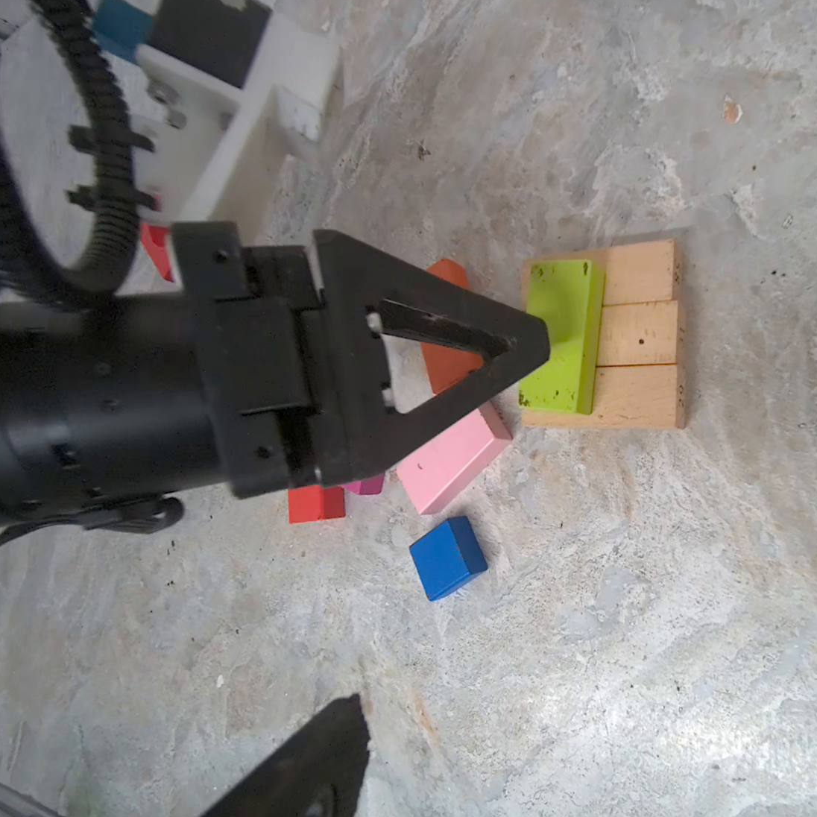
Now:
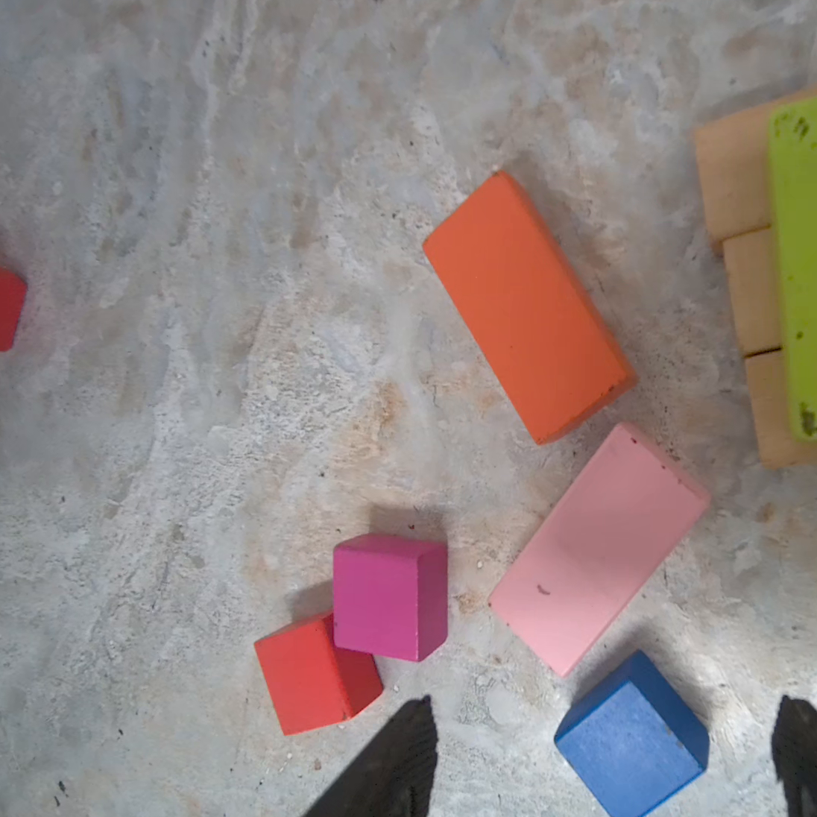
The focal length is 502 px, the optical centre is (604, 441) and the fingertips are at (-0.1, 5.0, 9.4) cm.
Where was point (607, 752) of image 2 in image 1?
[430, 559]
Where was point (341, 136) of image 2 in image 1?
[390, 221]
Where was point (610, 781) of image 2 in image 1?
[429, 576]
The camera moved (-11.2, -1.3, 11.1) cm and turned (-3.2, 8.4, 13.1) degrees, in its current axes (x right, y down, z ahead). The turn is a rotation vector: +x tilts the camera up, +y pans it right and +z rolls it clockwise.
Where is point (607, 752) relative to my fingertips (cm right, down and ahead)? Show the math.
In image 1: (430, 559)
Lens distortion: small
Corrected for the turn = (430, 559) rotated by (3.2, -8.4, -13.1) degrees = (377, 583)
Disparity in x = 377 - 607 = -230 px
Pixels from centre = 377 - 604 = -227 px
Depth = (focal length * move right - pixels from centre * move ahead) / disparity = (502 * (-11.2) - (-227) * 11.1) / (-230) = (-5622.4 - (-2519.7)) / (-230) = -3102.7 / (-230) = 13.5 cm
Right of the camera ≈ 0.1 cm
Down from the camera ≈ 7.8 cm
From the fingertips = (right, down, depth) - fingertips = (0.1, 7.8, 13.5) - (-0.1, 5.0, 9.4) = (0.2, 2.8, 4.1) cm
Between the fingers? no
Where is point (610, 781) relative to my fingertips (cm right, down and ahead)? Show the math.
In image 1: (429, 576)
Lens distortion: small
Corrected for the turn = (429, 576) rotated by (3.2, -8.4, -13.1) degrees = (380, 600)
Disparity in x = 380 - 610 = -230 px
Pixels from centre = 380 - 604 = -224 px
Depth = (focal length * move right - pixels from centre * move ahead) / disparity = (502 * (-11.2) - (-224) * 11.1) / (-230) = (-5622.4 - (-2486.4)) / (-230) = -3136 / (-230) = 13.6 cm
Right of the camera ≈ 0.2 cm
Down from the camera ≈ 8.6 cm
From the fingertips = (right, down, depth) - fingertips = (0.2, 8.6, 13.6) - (-0.1, 5.0, 9.4) = (0.3, 3.6, 4.2) cm
Between the fingers? no
